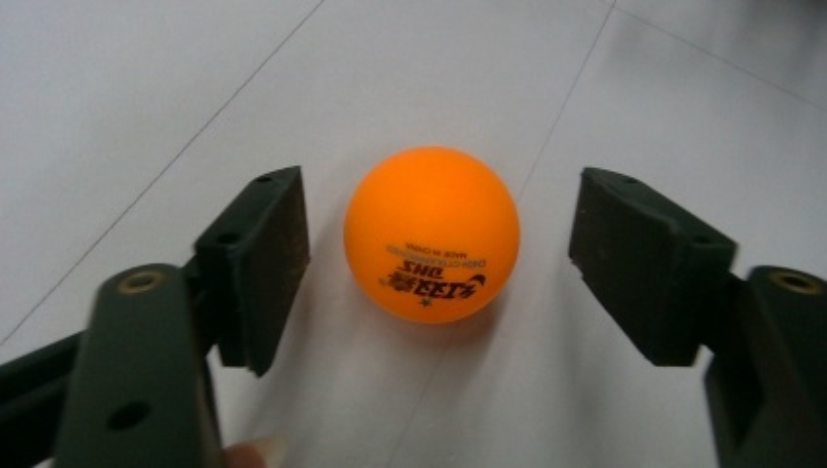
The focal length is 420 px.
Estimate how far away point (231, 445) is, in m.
0.096
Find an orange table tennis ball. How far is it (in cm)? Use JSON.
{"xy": [432, 219], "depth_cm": 8.1}
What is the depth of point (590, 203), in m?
0.093
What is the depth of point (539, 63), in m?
0.152
